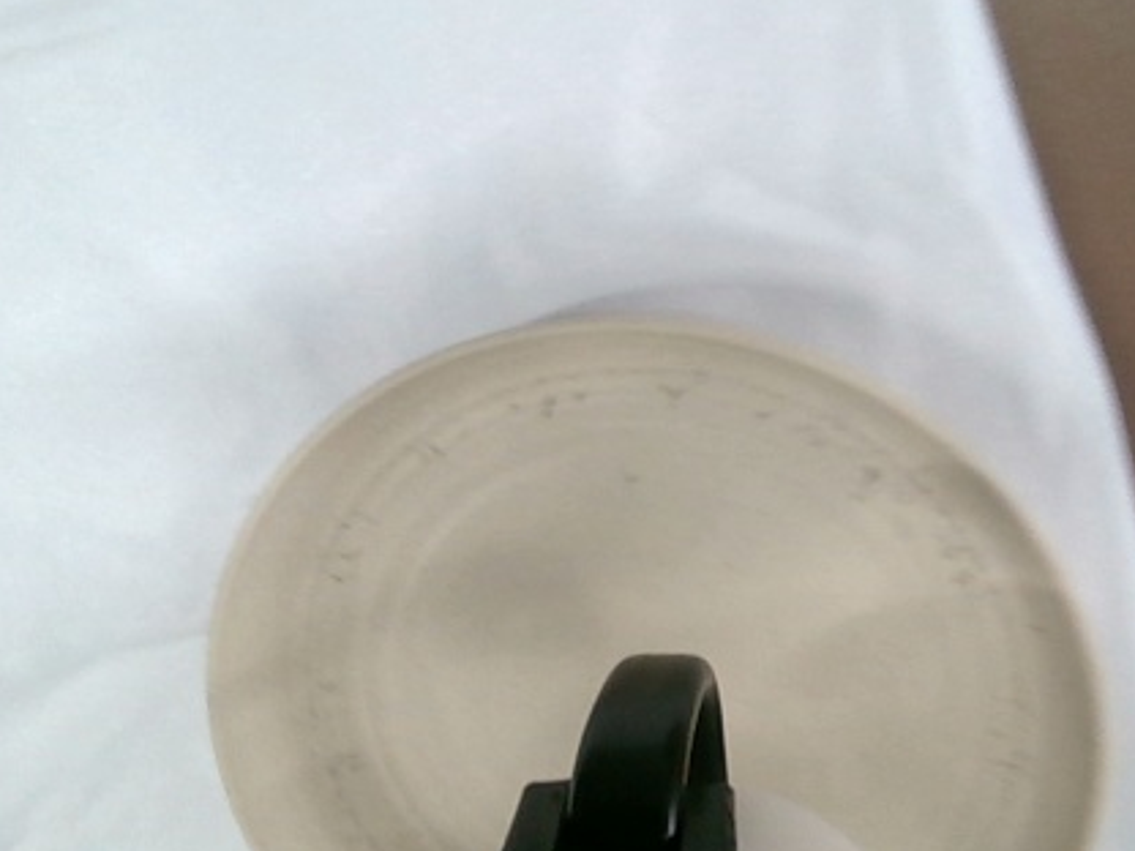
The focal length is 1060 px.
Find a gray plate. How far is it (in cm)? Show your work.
Pixel: (612, 565)
Edges: (211, 634), (1079, 638)
Apparent size = √((1079 − 211)² + (638 − 634)²) = 868 px
Real size ≈ 22.4 cm
Distance = focal length × real size ÷ apparent size = 1060 × 22.4 ÷ 868 = 27.4 cm
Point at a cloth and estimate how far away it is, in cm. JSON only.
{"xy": [227, 126], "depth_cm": 25.3}
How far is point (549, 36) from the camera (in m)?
0.238
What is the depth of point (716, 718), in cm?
19.0
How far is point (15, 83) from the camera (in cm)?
25.6
